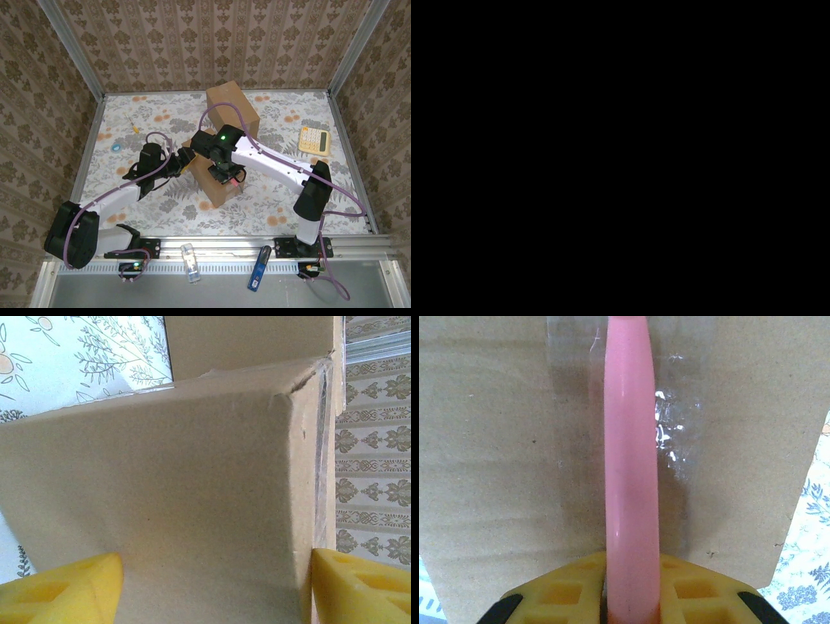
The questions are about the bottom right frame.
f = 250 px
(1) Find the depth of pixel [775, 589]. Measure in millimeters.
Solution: 367 millimeters.
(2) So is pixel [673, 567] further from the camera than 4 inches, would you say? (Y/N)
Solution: N.
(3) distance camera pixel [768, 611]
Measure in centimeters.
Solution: 5.6 centimeters.
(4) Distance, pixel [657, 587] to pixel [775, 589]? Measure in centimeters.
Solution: 40.3 centimeters.
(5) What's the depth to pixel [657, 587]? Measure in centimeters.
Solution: 6.1 centimeters.
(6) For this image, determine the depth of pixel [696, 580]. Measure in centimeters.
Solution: 6.8 centimeters.
